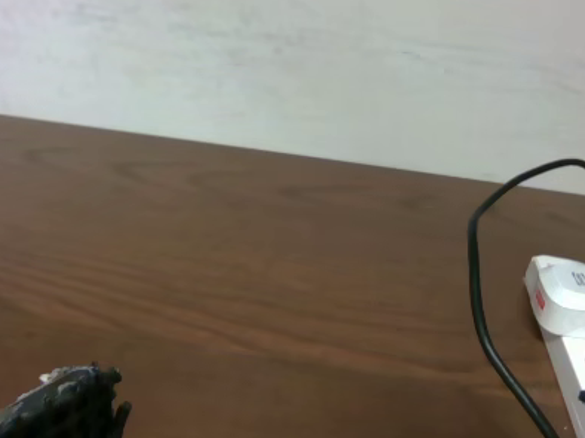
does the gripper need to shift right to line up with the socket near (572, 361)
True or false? True
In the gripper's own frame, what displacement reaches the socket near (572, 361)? Right: 14.9 cm, down: 13.6 cm, forward: 18.1 cm
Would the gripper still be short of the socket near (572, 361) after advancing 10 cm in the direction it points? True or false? True
